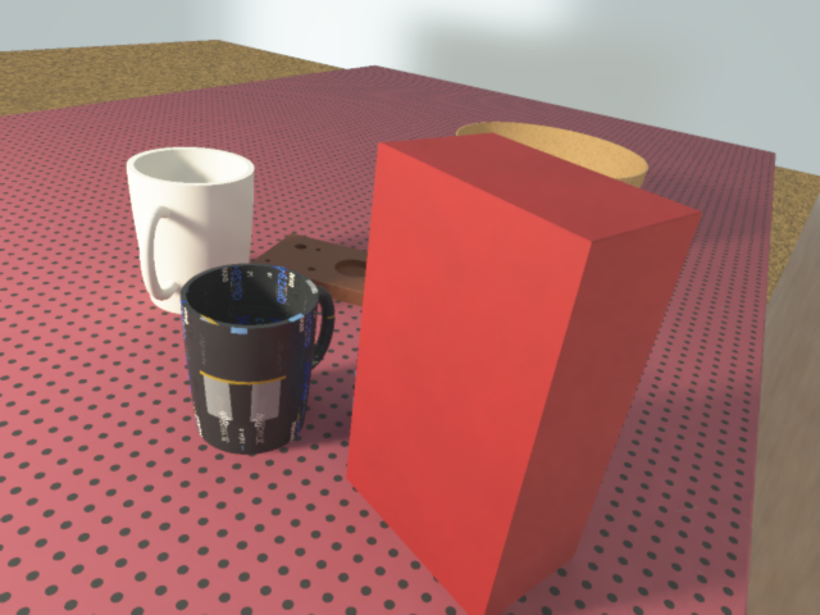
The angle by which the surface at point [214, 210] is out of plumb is 2 degrees.
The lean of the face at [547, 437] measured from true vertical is 0 degrees.
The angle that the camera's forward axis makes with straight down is 61 degrees.
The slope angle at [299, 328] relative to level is 89 degrees.
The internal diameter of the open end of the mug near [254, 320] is 3.0 inches.
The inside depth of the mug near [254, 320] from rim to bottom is 3.6 inches.
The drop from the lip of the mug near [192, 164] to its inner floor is 4.6 inches.
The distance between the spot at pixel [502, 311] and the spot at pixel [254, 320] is 9.3 inches.
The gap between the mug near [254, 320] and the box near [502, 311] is 1.8 inches.
